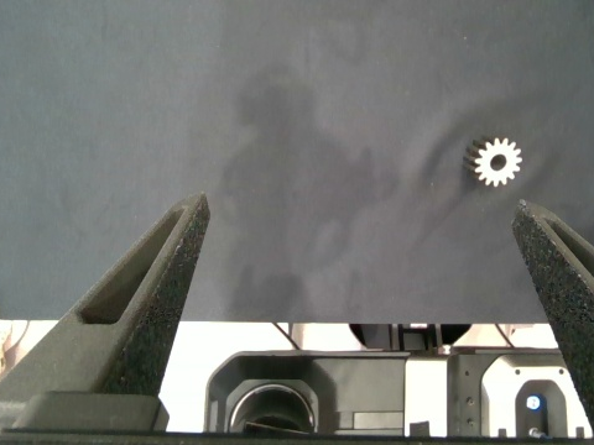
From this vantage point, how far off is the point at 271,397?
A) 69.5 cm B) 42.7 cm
B) 42.7 cm
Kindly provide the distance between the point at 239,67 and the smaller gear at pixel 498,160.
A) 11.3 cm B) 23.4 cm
B) 23.4 cm
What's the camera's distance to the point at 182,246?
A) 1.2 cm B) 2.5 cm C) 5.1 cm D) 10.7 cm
D) 10.7 cm
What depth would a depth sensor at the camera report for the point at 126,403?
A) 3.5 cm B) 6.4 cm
B) 6.4 cm
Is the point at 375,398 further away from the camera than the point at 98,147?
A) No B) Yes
B) Yes
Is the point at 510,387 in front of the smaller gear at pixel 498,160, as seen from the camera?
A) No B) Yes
A) No
